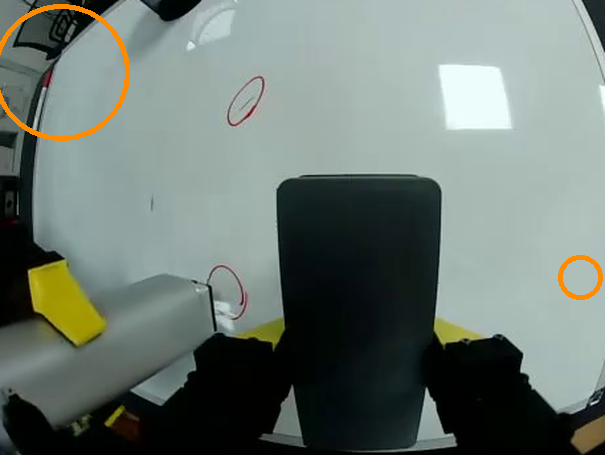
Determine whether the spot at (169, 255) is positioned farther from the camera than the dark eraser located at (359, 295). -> Yes
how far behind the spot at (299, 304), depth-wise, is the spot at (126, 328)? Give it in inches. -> Around 1.0 inches
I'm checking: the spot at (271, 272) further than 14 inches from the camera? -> No
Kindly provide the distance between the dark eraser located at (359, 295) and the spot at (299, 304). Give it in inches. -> Around 0.8 inches
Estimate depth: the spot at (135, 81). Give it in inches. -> Around 9.7 inches
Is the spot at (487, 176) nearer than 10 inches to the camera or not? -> Yes
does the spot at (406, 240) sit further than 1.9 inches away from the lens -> Yes
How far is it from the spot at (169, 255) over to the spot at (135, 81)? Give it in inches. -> Around 7.9 inches
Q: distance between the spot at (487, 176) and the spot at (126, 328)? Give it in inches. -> Around 9.4 inches
